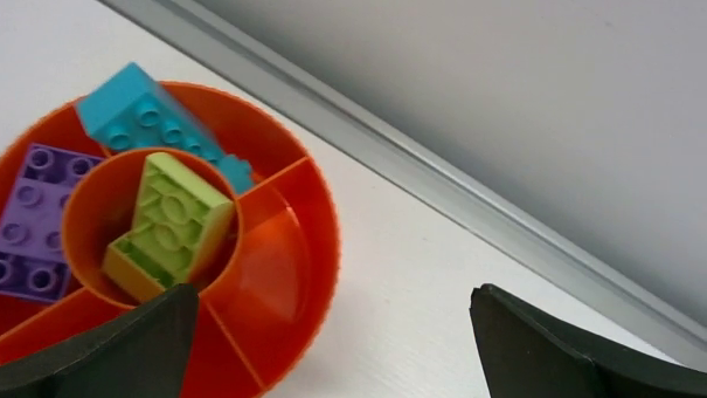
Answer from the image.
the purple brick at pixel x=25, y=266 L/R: Left
